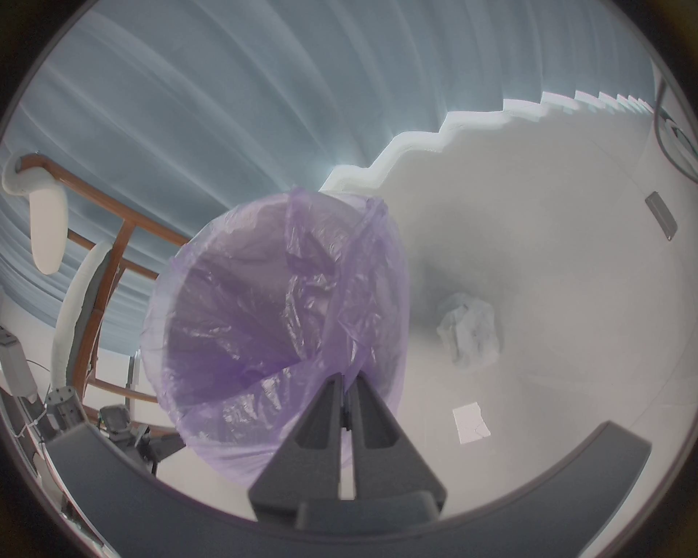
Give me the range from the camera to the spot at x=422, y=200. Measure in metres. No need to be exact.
The camera is separated from the spot at x=422, y=200 by 0.37m.
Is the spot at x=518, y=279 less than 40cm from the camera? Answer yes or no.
Yes.
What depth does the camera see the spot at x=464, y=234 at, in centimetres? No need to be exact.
The spot at x=464, y=234 has a depth from the camera of 30cm.
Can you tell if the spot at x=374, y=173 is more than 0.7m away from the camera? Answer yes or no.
No.
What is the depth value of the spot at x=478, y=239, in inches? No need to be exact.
The spot at x=478, y=239 is at a depth of 11in.
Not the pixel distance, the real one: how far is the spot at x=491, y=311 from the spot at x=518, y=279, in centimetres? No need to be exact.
The estimated distance from the spot at x=518, y=279 to the spot at x=491, y=311 is 8cm.
